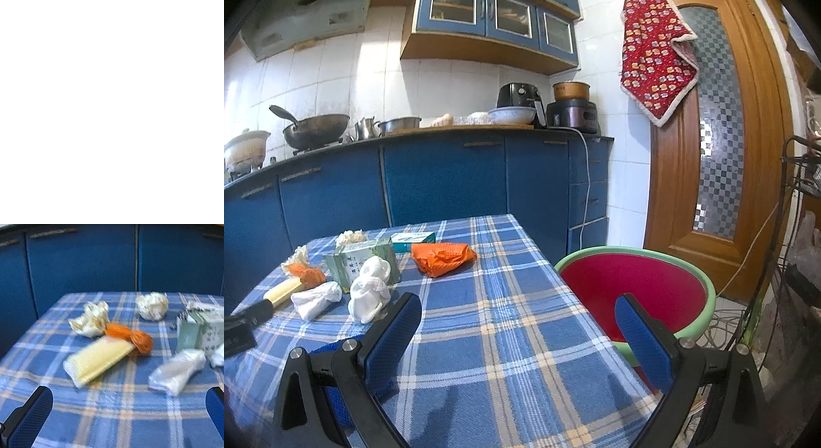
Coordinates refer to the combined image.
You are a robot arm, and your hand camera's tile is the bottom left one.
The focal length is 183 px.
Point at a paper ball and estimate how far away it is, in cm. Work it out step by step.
Pixel: (152, 306)
Edges: (136, 306), (168, 306)
Apparent size = 168 - 136 = 32 px
True size ≈ 5.8 cm
Distance = focal length × true size / apparent size = 183 × 5.8 / 32 = 33.2 cm
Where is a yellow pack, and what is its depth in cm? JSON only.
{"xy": [98, 360], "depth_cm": 20.7}
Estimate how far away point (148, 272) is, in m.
0.651
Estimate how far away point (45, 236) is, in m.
0.463
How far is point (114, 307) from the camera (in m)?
0.394
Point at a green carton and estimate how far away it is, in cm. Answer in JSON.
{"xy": [209, 329], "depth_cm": 21.9}
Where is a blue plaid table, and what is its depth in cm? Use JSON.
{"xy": [135, 442], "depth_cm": 13.8}
